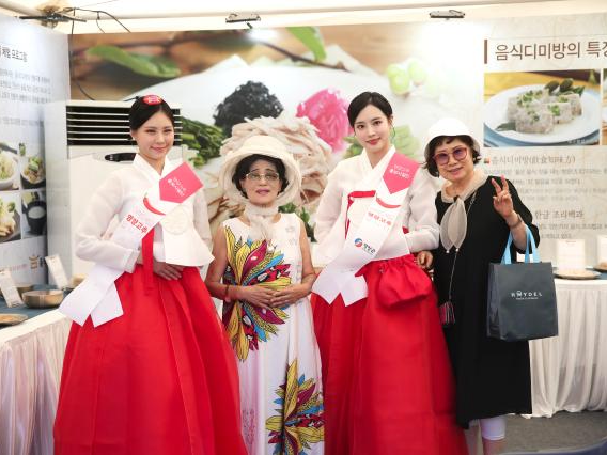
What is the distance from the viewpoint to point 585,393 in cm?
417

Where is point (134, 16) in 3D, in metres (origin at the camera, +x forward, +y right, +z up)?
(4.80, -1.13, 1.41)

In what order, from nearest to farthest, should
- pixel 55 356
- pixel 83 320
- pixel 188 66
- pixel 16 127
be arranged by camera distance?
pixel 83 320
pixel 55 356
pixel 16 127
pixel 188 66

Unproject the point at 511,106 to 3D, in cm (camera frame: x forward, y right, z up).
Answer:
(447, 130, 76)

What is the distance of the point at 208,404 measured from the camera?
2.38 m

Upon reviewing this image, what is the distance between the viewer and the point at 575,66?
440 cm

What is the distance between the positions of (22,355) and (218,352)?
915mm

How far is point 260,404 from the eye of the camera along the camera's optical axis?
254cm

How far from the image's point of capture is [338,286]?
2627 mm

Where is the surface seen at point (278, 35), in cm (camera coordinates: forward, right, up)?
(471, -17, 126)

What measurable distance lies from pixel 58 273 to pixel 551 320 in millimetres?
2472

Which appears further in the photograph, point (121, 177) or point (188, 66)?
point (188, 66)

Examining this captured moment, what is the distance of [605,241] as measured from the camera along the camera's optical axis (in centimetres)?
438

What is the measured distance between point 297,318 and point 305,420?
1.19 feet

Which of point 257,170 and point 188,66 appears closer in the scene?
point 257,170

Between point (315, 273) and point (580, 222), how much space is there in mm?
2461

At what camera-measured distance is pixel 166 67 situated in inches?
188

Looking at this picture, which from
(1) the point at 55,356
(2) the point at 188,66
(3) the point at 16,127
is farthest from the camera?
(2) the point at 188,66

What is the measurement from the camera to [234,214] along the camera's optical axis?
4.74 m

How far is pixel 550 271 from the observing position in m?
2.53

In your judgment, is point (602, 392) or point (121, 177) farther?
point (602, 392)

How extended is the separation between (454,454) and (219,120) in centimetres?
285

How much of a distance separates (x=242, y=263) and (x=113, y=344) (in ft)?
1.76
